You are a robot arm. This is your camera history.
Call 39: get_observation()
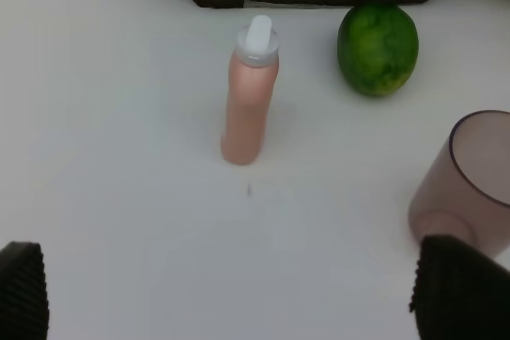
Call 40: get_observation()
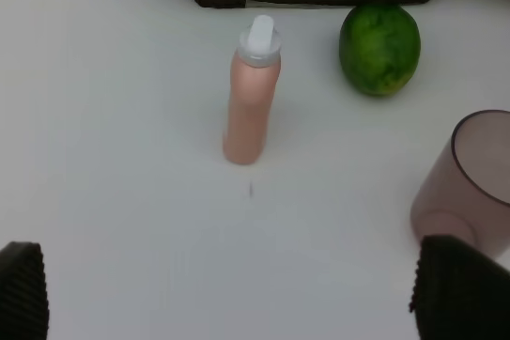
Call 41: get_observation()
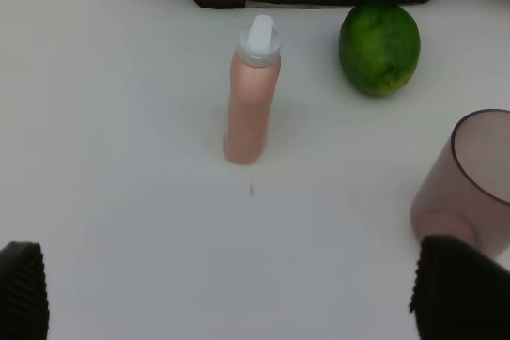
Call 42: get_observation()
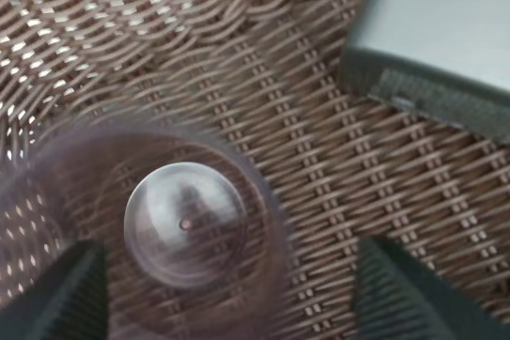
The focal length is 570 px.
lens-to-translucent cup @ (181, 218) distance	21.4 centimetres
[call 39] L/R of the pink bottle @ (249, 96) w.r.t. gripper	right
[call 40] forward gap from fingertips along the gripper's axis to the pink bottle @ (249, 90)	24.0 centimetres
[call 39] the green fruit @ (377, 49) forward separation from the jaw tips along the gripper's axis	32.4 centimetres
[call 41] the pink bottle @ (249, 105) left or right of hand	right
